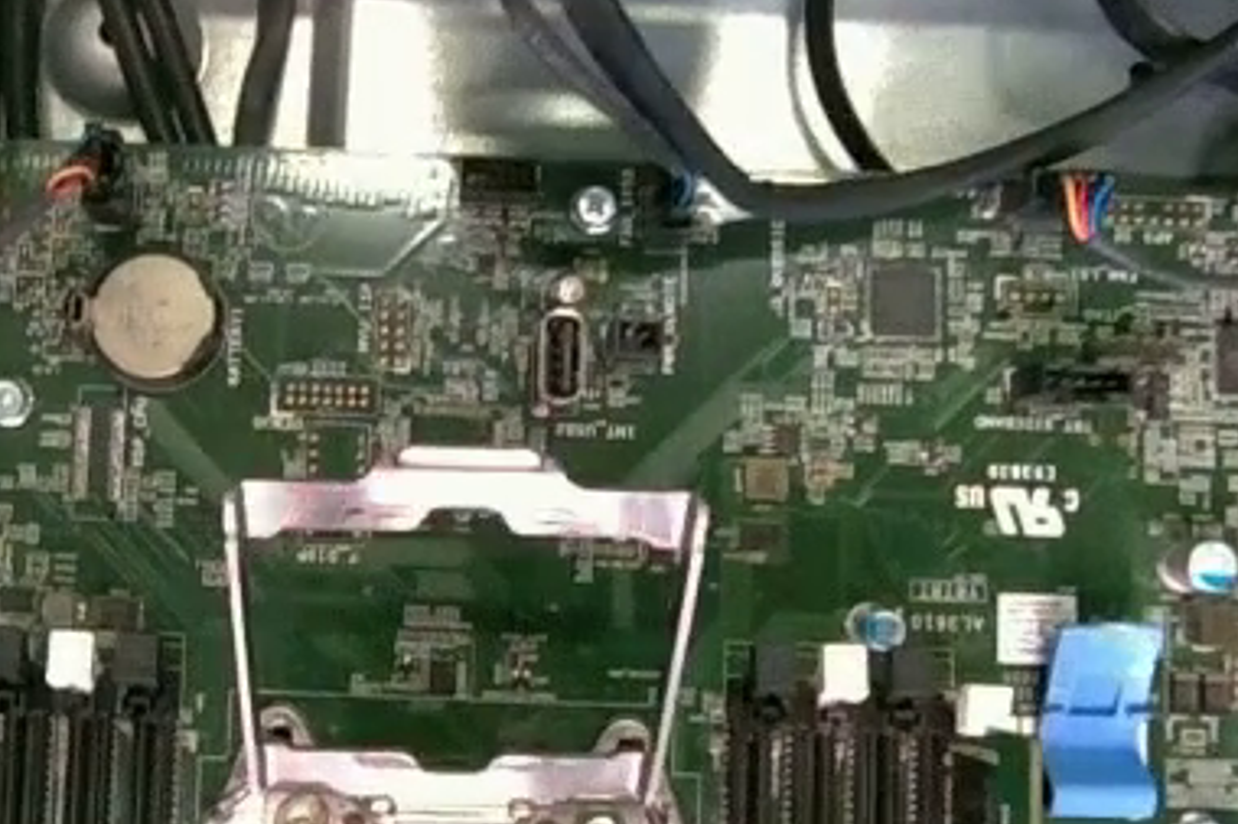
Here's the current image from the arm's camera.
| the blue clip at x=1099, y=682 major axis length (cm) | 3.0 |
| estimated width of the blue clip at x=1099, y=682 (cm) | 1.7 |
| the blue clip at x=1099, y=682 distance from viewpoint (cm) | 20.3 |
